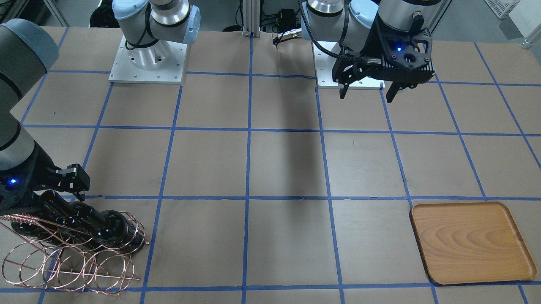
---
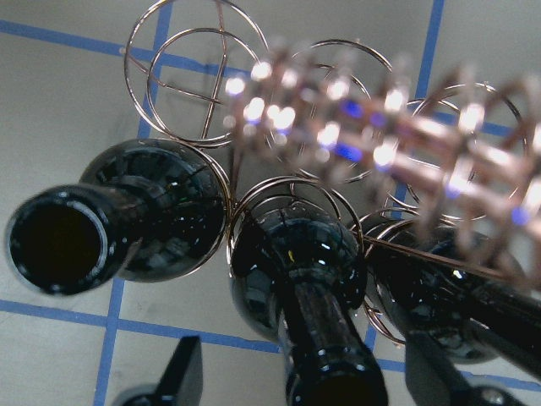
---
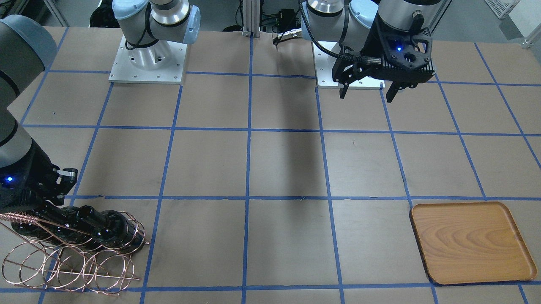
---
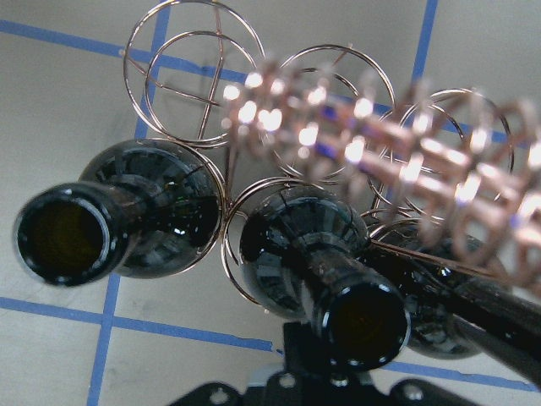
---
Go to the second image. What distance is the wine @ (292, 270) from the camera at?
It's 174 millimeters away.
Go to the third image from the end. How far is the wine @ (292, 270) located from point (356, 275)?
They're about 35 millimeters apart.
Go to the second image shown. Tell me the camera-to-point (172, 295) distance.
Its depth is about 352 millimeters.
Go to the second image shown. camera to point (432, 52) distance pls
Roughly 350 millimeters from the viewpoint.
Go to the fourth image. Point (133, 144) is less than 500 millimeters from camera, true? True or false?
true
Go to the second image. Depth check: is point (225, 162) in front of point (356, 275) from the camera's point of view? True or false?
false
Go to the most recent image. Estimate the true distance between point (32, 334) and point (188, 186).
About 271 millimeters.
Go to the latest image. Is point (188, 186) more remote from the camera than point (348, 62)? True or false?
false
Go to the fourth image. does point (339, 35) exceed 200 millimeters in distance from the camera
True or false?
true
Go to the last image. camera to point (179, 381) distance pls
Depth: 365 millimeters.
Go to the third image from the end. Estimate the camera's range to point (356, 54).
Somewhere near 346 millimeters.
